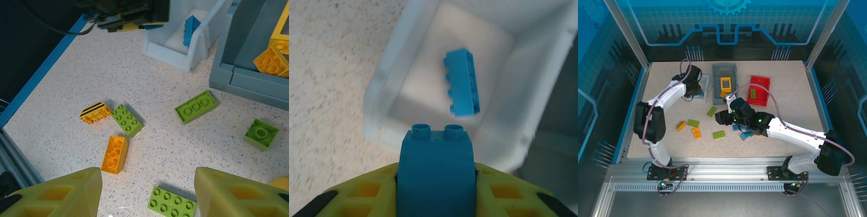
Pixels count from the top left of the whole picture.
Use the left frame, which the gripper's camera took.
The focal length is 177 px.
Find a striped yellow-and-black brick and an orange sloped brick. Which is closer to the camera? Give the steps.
Striped yellow-and-black brick: at (94, 112), depth ≈ 35.2 cm
Orange sloped brick: at (113, 154), depth ≈ 31.4 cm
Depths: 31.4 < 35.2
Closer to the camera: orange sloped brick
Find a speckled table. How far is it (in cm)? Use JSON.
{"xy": [54, 90], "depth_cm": 47.9}
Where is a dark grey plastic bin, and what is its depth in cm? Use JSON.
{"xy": [253, 77], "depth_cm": 23.6}
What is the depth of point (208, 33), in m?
0.295
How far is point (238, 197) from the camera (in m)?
0.071
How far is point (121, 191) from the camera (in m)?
0.296
